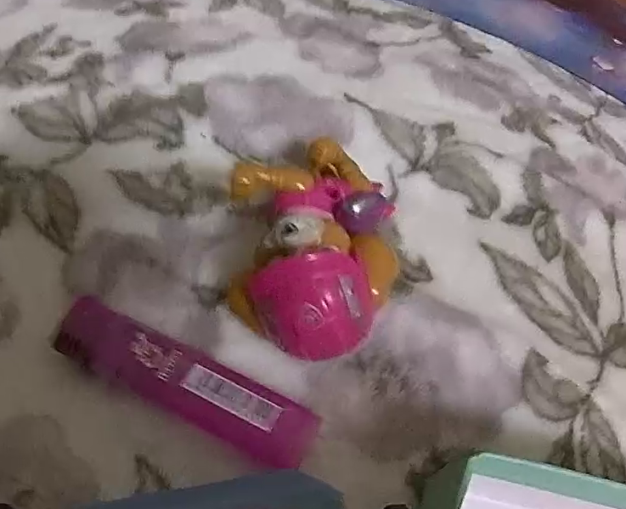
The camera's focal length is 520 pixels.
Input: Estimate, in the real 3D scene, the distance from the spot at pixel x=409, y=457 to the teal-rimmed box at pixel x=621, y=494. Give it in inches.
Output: Approximately 2.7 inches.
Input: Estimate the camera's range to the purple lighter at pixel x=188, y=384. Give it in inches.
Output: 5.2 inches from the camera.
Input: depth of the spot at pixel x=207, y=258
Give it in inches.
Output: The camera is 6.5 inches from the spot at pixel x=207, y=258.
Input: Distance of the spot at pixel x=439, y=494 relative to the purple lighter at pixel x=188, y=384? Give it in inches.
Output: Around 2.9 inches.
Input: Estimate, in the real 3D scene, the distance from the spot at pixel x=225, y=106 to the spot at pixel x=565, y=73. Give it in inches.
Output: About 9.3 inches, straight-line.
